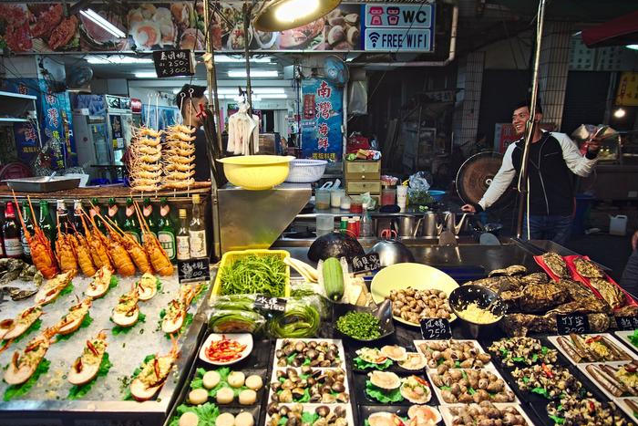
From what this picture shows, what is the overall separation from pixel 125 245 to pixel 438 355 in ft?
6.86

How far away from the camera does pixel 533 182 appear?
4424 mm

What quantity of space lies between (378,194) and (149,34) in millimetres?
5022

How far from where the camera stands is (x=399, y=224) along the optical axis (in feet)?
15.5

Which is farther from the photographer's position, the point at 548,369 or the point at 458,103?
the point at 458,103

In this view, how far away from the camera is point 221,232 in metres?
2.60

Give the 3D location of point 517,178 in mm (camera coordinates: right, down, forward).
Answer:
(2357, -408, 4442)

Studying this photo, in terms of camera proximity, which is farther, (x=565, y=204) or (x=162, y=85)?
(x=162, y=85)

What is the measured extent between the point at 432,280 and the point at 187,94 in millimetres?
3083

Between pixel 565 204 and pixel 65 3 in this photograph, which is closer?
pixel 565 204

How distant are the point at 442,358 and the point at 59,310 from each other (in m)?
2.14

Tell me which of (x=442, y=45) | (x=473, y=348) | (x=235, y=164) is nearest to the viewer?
(x=473, y=348)

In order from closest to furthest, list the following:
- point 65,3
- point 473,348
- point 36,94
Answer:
point 473,348, point 65,3, point 36,94

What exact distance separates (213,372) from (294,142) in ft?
32.0

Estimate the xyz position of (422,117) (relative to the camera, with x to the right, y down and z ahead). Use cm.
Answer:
(340, -314, 1228)

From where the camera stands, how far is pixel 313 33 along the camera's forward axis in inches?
270

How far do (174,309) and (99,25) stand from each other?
6.65m

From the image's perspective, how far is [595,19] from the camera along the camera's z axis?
792 centimetres

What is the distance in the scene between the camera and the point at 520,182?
8.83 ft

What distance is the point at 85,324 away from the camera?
1.98 m

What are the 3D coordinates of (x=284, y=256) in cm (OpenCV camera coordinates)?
(-24, 31, 257)

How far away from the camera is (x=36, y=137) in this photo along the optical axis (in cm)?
797

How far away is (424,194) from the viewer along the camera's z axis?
18.1 feet
